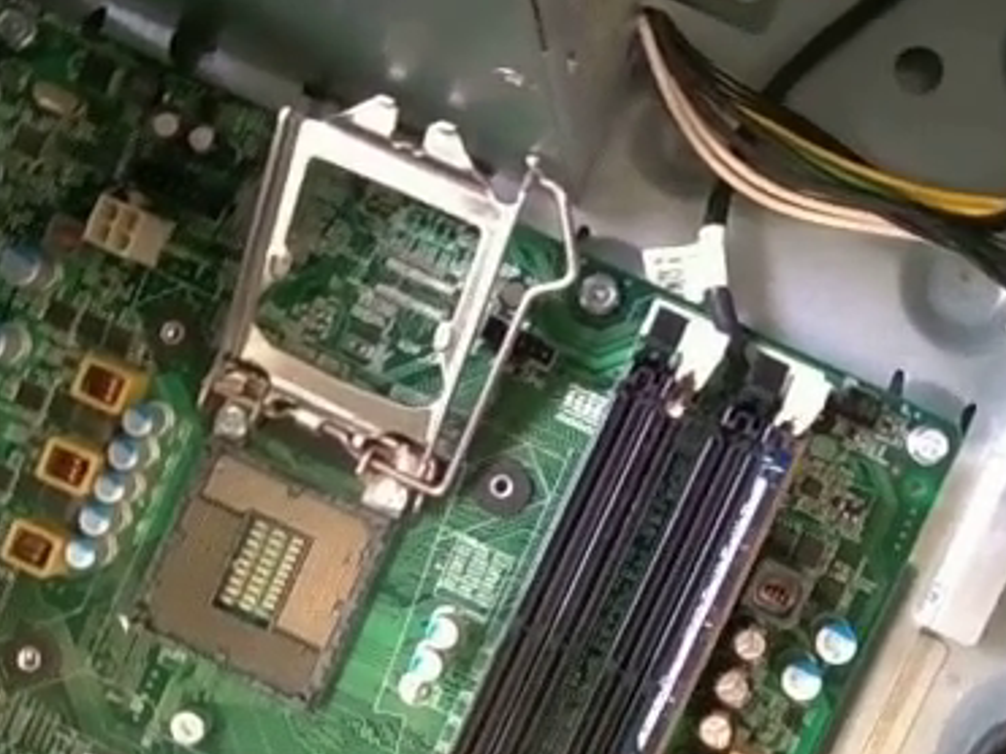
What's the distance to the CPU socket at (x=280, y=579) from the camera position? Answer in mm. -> The CPU socket at (x=280, y=579) sits 220 mm from the camera.
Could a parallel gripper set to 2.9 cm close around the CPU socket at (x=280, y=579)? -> No
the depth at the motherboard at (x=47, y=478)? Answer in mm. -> The motherboard at (x=47, y=478) lies at roughly 215 mm from the camera.
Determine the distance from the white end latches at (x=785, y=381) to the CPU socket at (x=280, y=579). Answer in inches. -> A string stretched from the white end latches at (x=785, y=381) to the CPU socket at (x=280, y=579) would measure 4.3 in.
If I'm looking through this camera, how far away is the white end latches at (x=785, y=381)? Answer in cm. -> The distance from the camera to the white end latches at (x=785, y=381) is 19.8 cm.
